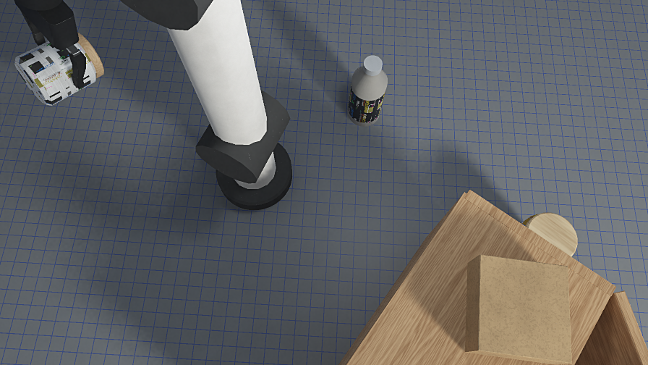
As seen in the photo, which lies farther from the camera: the box at pixel (518,310) or the bottle at pixel (367,92)? My answer is the bottle.
Where along the depth axis is the jar at pixel (56,70), counting from the camera? Approximately 31.2 inches.
How far off is the spot at pixel (361,123) from whoever took this picture? 36.5 inches from the camera.
Out of the spot at pixel (550,32) and the spot at pixel (116,263), which one is the farther away? That's the spot at pixel (550,32).
